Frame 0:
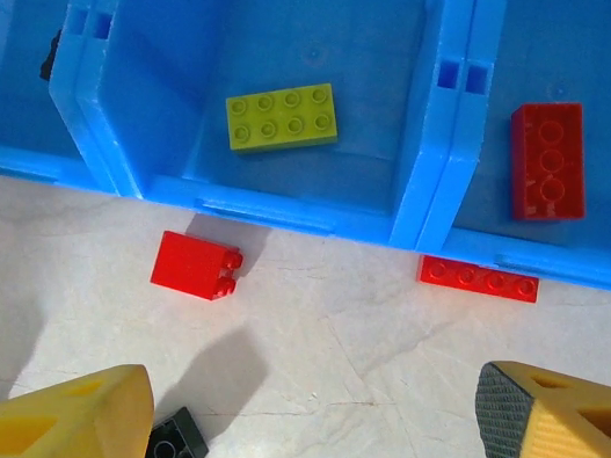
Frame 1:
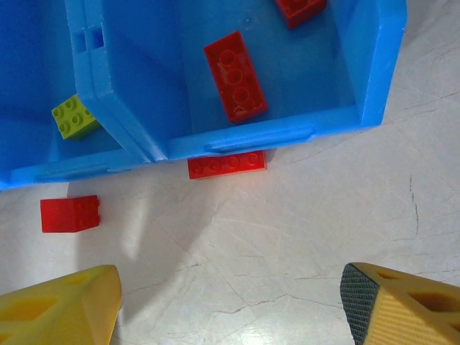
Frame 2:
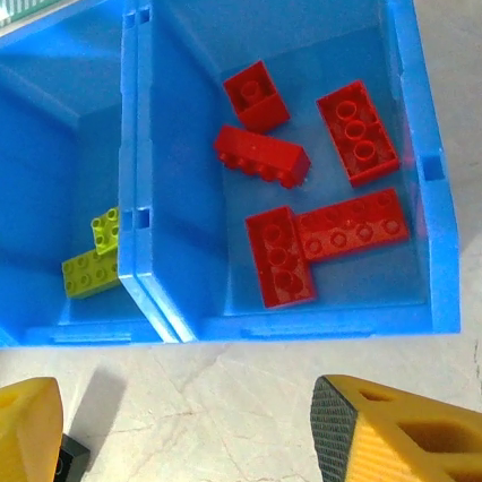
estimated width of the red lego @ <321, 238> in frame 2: 3.3 cm
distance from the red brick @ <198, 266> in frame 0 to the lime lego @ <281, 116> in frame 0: 9.9 cm
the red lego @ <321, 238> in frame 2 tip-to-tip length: 6.4 cm
